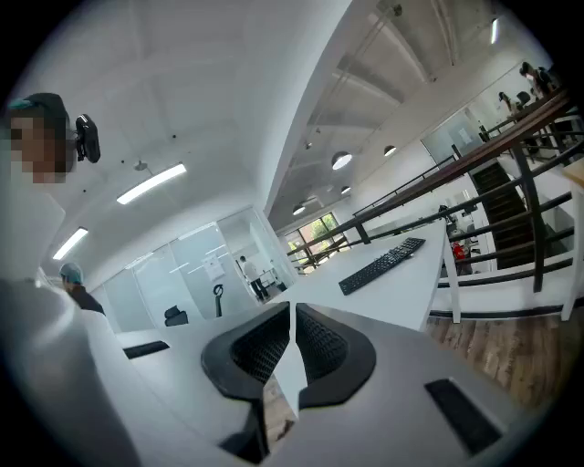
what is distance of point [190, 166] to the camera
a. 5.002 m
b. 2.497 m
b. 2.497 m
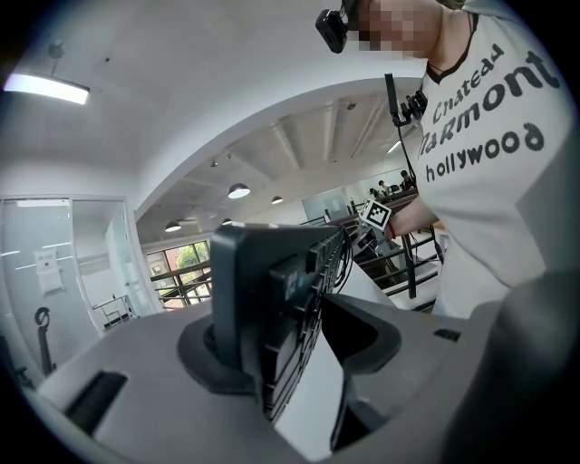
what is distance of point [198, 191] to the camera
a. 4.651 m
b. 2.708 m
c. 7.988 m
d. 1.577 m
a. 4.651 m
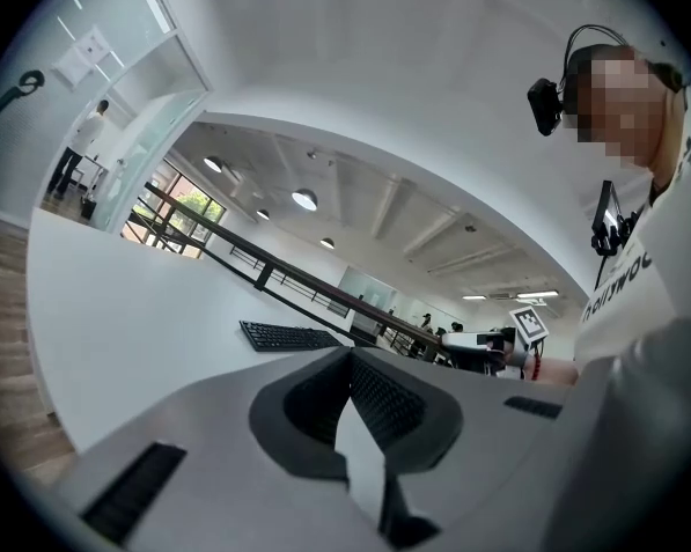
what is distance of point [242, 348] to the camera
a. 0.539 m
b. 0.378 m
b. 0.378 m
